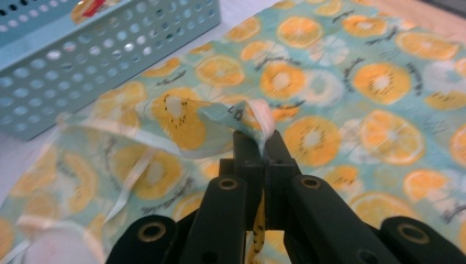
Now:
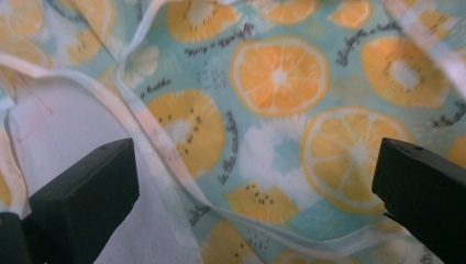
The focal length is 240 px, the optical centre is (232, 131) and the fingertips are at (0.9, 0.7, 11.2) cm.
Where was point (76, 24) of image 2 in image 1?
[74, 181]
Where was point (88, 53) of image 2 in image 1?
[82, 203]
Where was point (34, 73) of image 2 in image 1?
[44, 225]
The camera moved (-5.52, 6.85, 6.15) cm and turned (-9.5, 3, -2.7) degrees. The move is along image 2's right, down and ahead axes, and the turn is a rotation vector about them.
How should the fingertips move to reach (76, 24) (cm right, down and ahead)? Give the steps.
In image 1: (74, 181)
Lens distortion: small
Corrected for the turn = (74, 181) rotated by (9.5, -3, 2.7) degrees = (57, 134)
Shift in y = 134 - 24 = 110 px
Pixels from centre = 134 - 131 = 3 px
Depth = (focal length * move down - pixels from centre * move ahead) / shift = (240 * 6.85 - 3 * 6.15) / 110 = (1644 - 18.45) / 110 = 1625.55 / 110 = 14.8 cm
Right of the camera ≈ -9.8 cm
Down from the camera ≈ -6.6 cm
Offset = (right, down, depth) - fingertips = (-9.8, -6.6, 14.8) - (0.9, 0.7, 11.2) = (-10.7, -7.3, 3.6) cm
Between the fingers? no
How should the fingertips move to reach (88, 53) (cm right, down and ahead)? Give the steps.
In image 1: (82, 203)
Lens distortion: small
Corrected for the turn = (82, 203) rotated by (9.5, -3, 2.7) degrees = (67, 156)
Shift in y = 156 - 53 = 103 px
Pixels from centre = 156 - 131 = 25 px
Depth = (focal length * move down - pixels from centre * move ahead) / shift = (240 * 6.85 - 25 * 6.15) / 103 = (1644 - 153.75) / 103 = 1490.25 / 103 = 14.5 cm
Right of the camera = (x - centre x) * depth / focal length = (88 - 232) * 14.5 / 240 = -8.7 cm
Down from the camera = (y - centre y) * depth / focal length = (53 - 131) * 14.5 / 240 = -4.7 cm
Offset = (right, down, depth) - fingertips = (-8.7, -4.7, 14.5) - (0.9, 0.7, 11.2) = (-9.6, -5.4, 3.3) cm
Between the fingers? no
